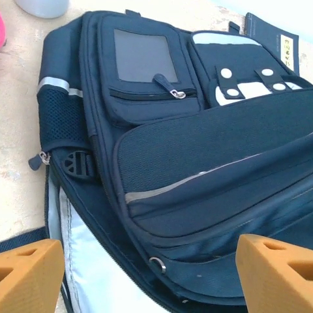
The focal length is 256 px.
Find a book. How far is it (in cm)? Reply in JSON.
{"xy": [270, 40], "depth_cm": 52.8}
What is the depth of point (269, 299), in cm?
7.1
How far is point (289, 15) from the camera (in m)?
0.563
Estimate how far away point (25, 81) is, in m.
0.313
